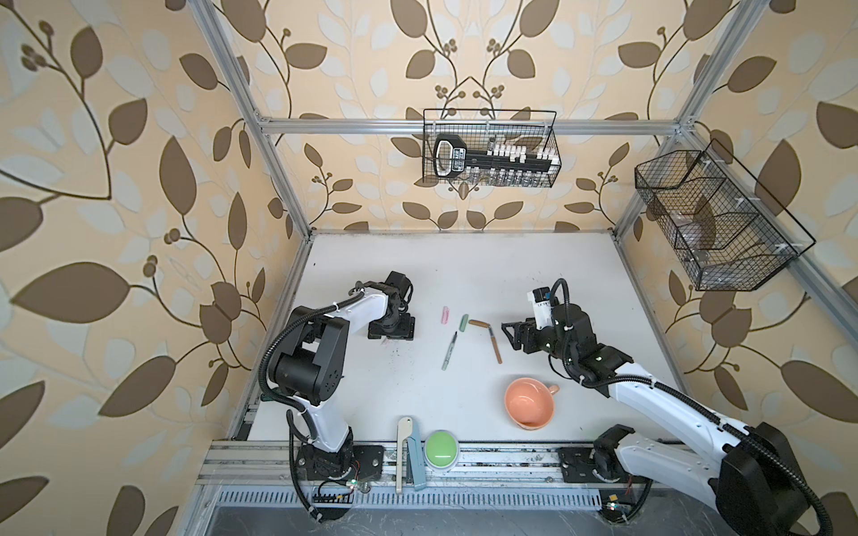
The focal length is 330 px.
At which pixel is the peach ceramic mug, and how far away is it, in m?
(528, 402), 0.835 m
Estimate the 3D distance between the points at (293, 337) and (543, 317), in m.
0.508
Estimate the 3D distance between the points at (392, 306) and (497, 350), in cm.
37.0
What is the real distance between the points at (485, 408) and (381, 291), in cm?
41.1
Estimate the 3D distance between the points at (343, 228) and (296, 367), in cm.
83.2
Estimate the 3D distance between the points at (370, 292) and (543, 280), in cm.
63.4
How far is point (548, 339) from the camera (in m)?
0.709
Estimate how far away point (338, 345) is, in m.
0.495
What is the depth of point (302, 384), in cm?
48.7
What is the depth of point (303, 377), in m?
0.488
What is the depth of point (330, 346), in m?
0.491
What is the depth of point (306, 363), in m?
0.499
